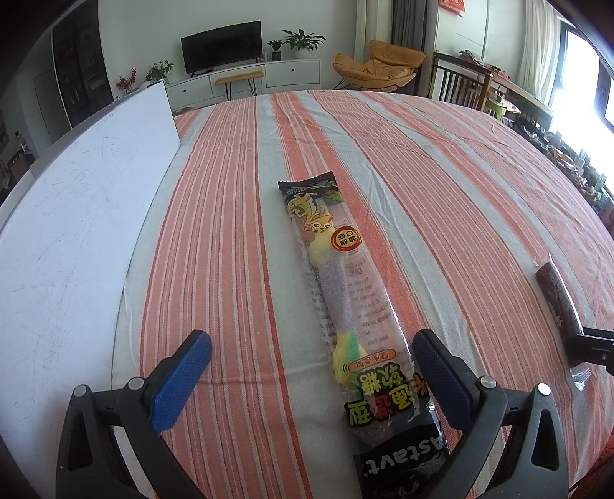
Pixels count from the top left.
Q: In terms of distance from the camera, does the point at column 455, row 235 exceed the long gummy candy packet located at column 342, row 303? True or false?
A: True
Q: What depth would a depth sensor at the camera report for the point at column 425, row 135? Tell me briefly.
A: Its depth is about 266 millimeters.
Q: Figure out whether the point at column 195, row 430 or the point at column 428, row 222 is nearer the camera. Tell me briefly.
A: The point at column 195, row 430 is the nearer one.
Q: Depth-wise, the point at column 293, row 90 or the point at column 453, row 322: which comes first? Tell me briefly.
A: The point at column 453, row 322 is nearer.
